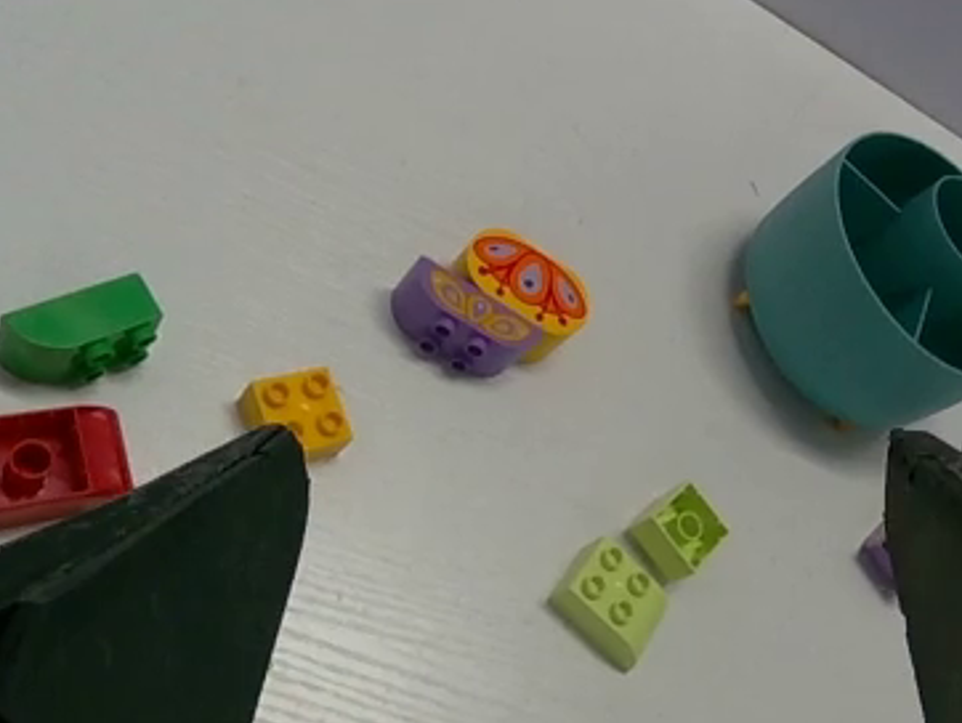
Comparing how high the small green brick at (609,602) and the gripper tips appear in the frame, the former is lower.
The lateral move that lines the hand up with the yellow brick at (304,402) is 4.7 inches to the left.
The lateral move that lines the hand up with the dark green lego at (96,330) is 7.0 inches to the left.
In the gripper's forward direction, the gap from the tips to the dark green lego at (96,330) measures 5.6 inches.
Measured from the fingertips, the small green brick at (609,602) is 11.9 inches away.
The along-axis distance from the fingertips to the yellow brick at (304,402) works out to 5.9 inches.
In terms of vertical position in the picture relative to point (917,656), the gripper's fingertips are further up.
